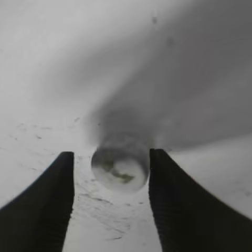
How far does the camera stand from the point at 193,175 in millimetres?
144

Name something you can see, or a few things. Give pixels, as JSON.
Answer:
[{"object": "cap", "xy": [120, 169]}]

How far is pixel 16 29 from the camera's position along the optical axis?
107 mm

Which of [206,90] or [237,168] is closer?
[206,90]

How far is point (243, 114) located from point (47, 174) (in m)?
0.087

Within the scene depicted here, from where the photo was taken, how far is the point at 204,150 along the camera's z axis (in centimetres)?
13.2

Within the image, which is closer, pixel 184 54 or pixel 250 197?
pixel 184 54

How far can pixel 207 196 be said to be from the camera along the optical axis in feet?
0.272

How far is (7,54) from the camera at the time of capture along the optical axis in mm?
115

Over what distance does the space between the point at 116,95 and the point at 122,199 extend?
76 millimetres

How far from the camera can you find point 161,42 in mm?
103

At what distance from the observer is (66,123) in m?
0.134

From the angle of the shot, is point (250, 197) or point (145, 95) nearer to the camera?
point (145, 95)

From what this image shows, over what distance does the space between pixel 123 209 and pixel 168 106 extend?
85 mm

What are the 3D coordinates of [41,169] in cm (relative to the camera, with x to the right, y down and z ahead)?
(-5.2, 2.7, 15.9)

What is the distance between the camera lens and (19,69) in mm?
119

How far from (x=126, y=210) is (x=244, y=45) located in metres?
0.121

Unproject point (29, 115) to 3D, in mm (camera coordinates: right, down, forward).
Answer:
(-51, -6, 134)
